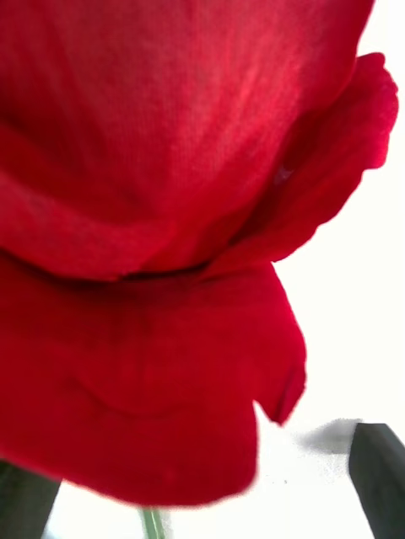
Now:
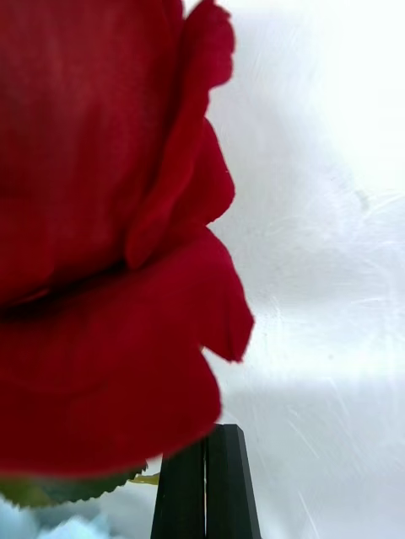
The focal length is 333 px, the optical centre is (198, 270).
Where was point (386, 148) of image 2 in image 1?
out of view
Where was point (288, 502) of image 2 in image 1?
out of view
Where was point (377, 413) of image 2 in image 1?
out of view
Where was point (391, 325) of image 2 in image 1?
out of view
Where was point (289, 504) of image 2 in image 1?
out of view
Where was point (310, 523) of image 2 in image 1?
out of view
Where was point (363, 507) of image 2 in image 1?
out of view
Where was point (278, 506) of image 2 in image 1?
out of view
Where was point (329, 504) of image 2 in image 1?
out of view
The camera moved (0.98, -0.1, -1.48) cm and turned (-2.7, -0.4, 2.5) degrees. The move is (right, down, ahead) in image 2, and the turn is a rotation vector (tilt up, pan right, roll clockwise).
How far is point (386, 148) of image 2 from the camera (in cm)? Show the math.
Same point in image 1: out of view, so can't triangulate
Depth ≈ 9.3 cm
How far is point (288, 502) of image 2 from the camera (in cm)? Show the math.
Same point in image 1: out of view, so can't triangulate
Depth ≈ 13.8 cm
